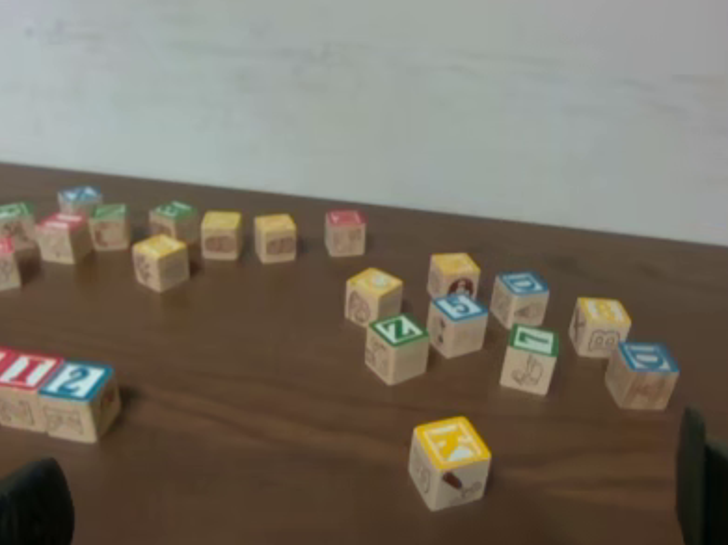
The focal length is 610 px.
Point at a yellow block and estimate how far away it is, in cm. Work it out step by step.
Position in the image: (453, 445)
Endpoints: (424, 449), (477, 436)
Span in pixels = √((477 − 424)² + (449 − 436)²) = 55 px
Physical span ≈ 2.8 cm
Depth = focal length × physical span / span in pixels = 610 × 2.8 / 55 = 31.1 cm
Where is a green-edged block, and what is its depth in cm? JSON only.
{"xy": [531, 339], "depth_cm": 38.1}
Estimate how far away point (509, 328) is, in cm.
44.2
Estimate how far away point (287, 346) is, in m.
0.411
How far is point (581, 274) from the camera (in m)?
0.526
